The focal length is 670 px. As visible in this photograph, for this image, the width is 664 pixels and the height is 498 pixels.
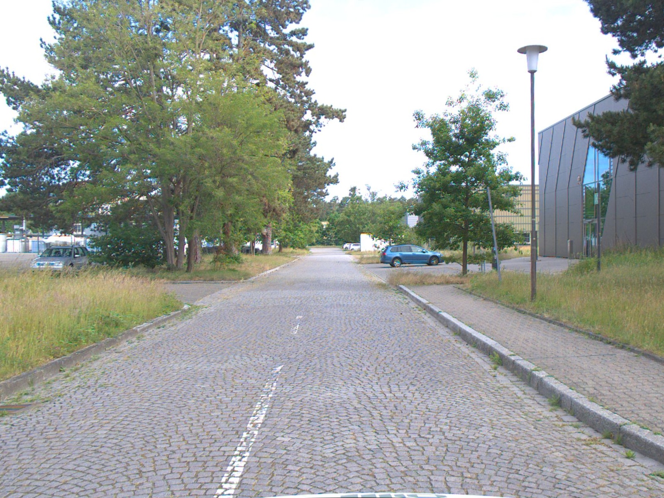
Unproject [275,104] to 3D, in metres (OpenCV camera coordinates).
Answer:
(-2.99, -7.29, 35.67)

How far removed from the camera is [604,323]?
10657 mm

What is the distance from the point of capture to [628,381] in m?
7.05

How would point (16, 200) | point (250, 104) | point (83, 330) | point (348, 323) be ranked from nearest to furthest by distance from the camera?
point (83, 330), point (348, 323), point (250, 104), point (16, 200)

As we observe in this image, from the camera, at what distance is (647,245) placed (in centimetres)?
3266

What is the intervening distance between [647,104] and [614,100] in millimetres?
3751

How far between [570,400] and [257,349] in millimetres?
4743

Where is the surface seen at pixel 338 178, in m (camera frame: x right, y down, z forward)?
(0.70, -7.08, 70.61)

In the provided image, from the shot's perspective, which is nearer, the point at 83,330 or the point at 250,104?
the point at 83,330

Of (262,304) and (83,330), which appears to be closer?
(83,330)

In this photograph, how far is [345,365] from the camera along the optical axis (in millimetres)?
8463

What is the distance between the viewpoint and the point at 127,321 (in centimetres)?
1311

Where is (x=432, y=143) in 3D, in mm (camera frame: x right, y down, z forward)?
(4027, -4025, 26722)

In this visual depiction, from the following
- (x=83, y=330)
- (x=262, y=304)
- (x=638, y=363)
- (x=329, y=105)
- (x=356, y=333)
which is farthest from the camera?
(x=329, y=105)

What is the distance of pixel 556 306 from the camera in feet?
43.9

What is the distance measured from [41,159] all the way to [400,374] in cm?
3278

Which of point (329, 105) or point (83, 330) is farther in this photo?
point (329, 105)

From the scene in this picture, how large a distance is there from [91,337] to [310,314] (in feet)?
16.4

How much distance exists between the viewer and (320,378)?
25.4 ft

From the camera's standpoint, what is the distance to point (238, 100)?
2665 centimetres

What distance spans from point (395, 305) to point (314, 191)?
1791 inches

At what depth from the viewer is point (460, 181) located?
990 inches

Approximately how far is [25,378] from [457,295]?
12.6 metres
